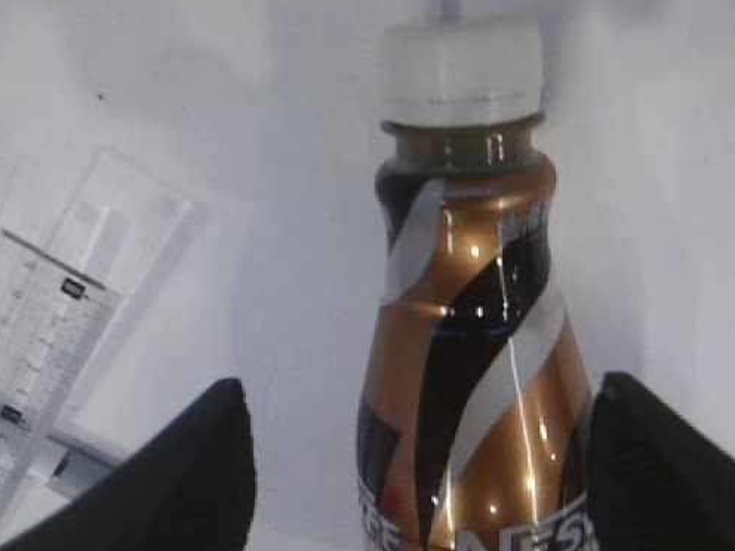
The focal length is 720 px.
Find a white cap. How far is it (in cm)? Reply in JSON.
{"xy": [464, 73], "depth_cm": 13.1}
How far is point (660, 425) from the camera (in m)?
0.097
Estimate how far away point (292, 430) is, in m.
0.210
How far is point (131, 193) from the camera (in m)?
0.182
